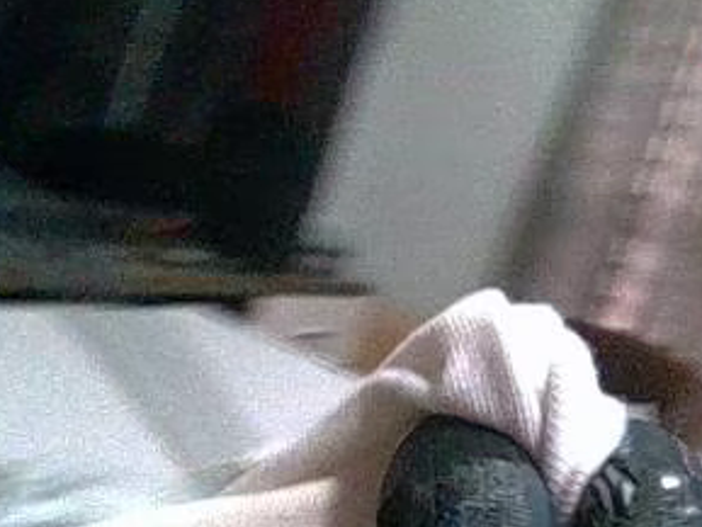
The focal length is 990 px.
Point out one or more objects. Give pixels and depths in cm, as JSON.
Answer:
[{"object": "pinched white cloth", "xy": [504, 363], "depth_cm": 8.4}]

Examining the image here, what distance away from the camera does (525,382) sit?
0.083 m

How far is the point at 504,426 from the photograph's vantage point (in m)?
0.082

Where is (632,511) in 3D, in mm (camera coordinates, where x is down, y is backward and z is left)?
(18, -67, -20)

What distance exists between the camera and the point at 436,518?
0.220 ft

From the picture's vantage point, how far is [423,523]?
6.7 cm

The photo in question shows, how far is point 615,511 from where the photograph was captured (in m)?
0.068

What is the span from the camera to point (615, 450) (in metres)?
0.077

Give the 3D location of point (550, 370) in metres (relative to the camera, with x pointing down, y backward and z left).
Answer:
(0.009, -0.084, -0.017)

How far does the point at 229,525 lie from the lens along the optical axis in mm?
102

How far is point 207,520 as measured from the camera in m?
0.103
